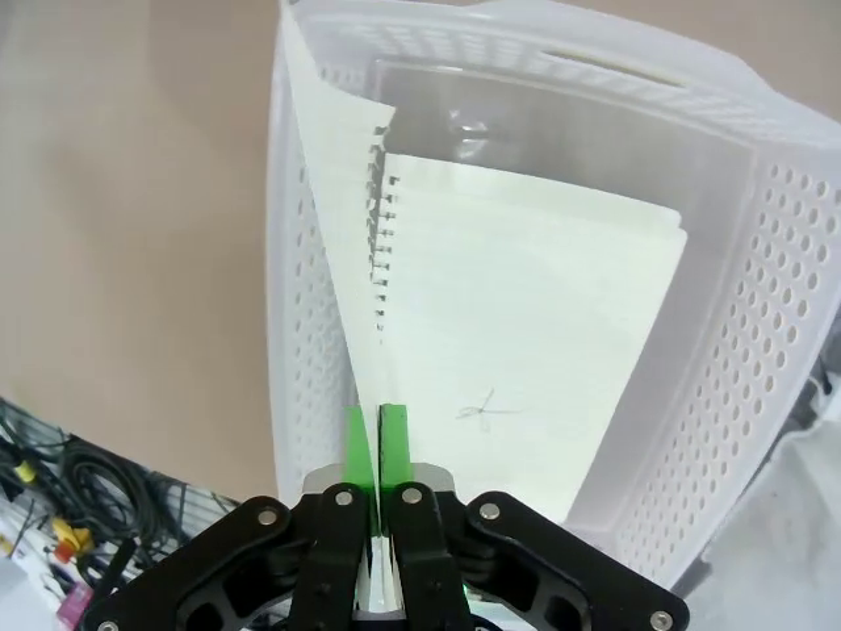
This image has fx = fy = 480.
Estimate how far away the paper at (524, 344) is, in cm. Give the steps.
True size ≈ 13.3 cm
Edges: (386, 313), (632, 369)
Size in the image = sqrt((632 - 386)^2 + (369 - 313)^2) = 252 px
Distance = focal length * true size / size in the image = 480 * 13.3 / 252 = 25.3 cm
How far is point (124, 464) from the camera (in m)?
0.560
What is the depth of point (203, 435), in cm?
31.1
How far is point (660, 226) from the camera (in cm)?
20.2
